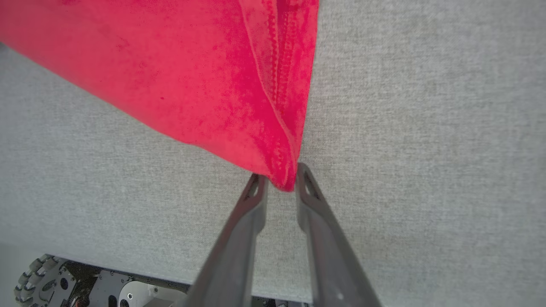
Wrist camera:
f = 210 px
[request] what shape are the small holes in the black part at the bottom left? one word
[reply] Round
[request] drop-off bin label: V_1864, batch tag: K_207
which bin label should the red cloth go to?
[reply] Bin V_1864
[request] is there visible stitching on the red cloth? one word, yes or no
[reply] Yes
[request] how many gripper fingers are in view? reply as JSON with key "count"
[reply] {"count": 2}
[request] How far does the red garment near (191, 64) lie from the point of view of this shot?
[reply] 0.123 m
